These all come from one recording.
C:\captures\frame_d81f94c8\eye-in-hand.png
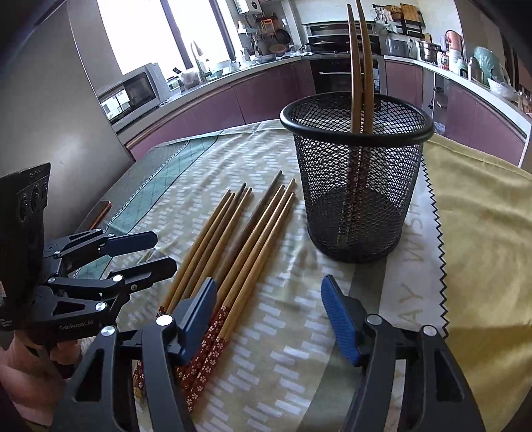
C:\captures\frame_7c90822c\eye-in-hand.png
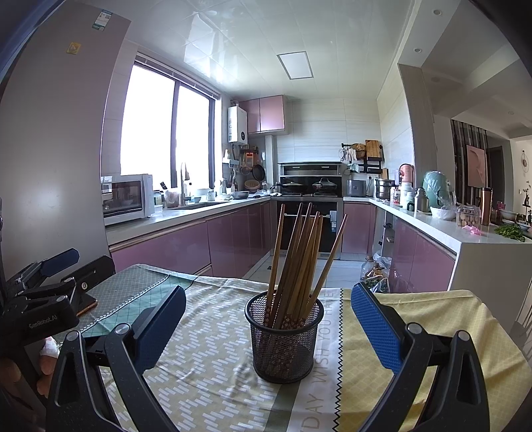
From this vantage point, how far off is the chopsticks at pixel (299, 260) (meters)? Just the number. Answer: 0.253
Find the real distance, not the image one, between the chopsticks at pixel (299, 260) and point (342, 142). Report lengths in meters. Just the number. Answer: 3.007
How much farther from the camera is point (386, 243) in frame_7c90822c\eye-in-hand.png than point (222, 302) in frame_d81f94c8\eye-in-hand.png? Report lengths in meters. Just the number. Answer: 1.471
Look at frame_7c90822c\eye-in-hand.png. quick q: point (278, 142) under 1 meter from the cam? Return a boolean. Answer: false
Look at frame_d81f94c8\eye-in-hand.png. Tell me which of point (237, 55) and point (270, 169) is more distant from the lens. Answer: point (237, 55)
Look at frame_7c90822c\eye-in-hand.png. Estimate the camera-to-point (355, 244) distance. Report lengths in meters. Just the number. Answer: 2.440
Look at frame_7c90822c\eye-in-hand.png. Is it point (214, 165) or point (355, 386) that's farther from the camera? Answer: point (214, 165)
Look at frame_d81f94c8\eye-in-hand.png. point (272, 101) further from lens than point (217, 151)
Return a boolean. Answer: true
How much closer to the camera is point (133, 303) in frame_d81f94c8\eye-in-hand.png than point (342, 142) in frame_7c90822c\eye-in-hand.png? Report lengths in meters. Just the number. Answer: 2.544
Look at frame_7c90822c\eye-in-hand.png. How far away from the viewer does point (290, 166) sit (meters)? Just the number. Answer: 2.939
